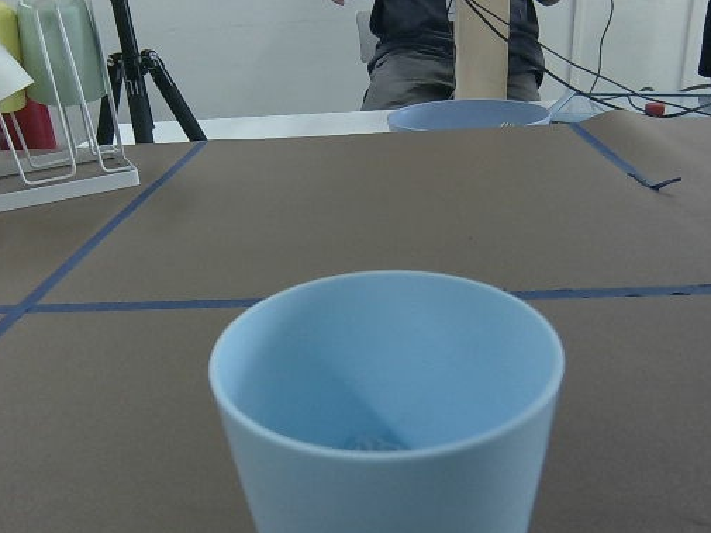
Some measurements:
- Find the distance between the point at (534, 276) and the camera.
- 36.5 centimeters
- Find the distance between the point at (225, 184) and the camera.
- 57.0 centimeters
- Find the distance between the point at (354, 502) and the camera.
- 11.5 centimeters
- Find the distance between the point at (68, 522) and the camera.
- 21.4 centimeters
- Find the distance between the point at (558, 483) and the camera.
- 21.8 centimeters
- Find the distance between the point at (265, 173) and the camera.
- 59.6 centimeters
